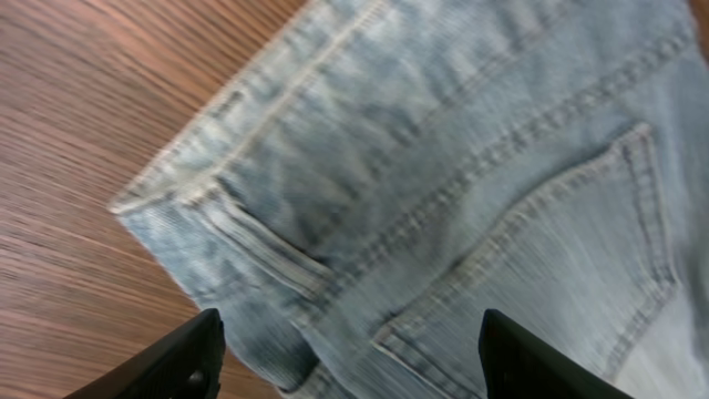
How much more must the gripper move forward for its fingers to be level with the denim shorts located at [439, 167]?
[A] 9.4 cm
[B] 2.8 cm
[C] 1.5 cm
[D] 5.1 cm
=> D
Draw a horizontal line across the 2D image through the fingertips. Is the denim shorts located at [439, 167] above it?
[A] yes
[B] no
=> A
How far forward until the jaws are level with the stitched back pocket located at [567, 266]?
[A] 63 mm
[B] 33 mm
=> A
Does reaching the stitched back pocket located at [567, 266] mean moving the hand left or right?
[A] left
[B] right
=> B
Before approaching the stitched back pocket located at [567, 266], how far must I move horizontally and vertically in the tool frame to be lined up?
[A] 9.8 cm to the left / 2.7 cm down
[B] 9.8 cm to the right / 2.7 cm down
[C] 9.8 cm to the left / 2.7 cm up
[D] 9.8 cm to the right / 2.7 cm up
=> B
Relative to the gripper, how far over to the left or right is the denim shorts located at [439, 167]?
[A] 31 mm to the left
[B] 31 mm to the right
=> B
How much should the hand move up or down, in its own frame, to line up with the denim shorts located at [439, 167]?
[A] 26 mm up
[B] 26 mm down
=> A
